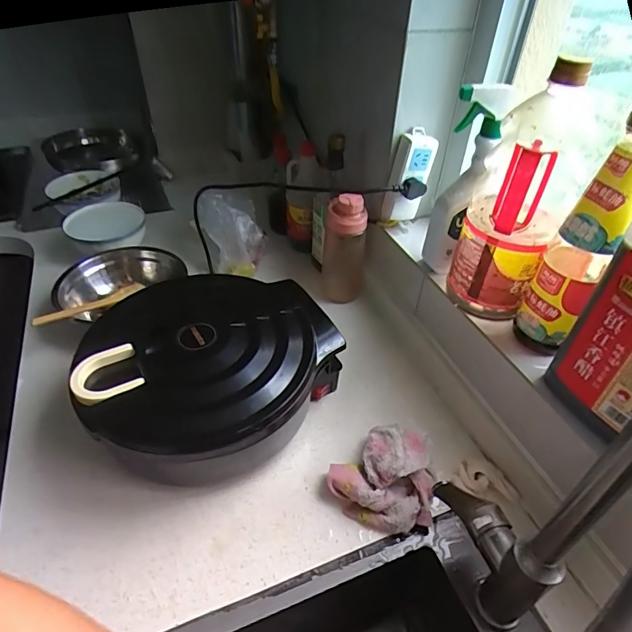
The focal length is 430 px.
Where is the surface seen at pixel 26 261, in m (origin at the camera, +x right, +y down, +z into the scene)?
(-0.777, -0.147, 1.166)

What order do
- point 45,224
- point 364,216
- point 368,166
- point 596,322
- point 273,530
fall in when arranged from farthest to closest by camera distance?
point 45,224, point 368,166, point 364,216, point 273,530, point 596,322

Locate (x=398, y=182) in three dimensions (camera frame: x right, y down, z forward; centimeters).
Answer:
(13.4, -21.5, 70.3)

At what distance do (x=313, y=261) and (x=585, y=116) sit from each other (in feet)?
1.990

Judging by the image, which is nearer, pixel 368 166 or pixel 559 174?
pixel 559 174

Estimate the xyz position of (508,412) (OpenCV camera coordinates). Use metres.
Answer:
(0.259, 0.130, 0.584)

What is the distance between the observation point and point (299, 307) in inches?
24.61

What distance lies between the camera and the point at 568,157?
458 millimetres

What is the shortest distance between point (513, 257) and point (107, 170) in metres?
1.477

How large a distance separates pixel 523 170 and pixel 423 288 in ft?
0.882

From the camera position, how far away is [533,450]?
565 millimetres

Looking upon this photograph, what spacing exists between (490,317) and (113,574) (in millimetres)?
541

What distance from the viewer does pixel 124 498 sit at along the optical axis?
538mm

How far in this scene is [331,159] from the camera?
31.19 inches

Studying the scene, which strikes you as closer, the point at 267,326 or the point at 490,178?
the point at 490,178

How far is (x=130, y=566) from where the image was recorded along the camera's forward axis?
47.5 cm

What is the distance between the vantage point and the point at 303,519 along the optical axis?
20.32 inches

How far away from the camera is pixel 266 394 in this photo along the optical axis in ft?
1.626

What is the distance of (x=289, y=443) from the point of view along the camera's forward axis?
586 mm

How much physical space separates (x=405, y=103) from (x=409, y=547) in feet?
1.953

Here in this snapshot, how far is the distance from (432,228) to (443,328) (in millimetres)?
152

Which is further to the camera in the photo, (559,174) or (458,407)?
(458,407)

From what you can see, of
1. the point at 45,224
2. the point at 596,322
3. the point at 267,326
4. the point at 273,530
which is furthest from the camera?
the point at 45,224
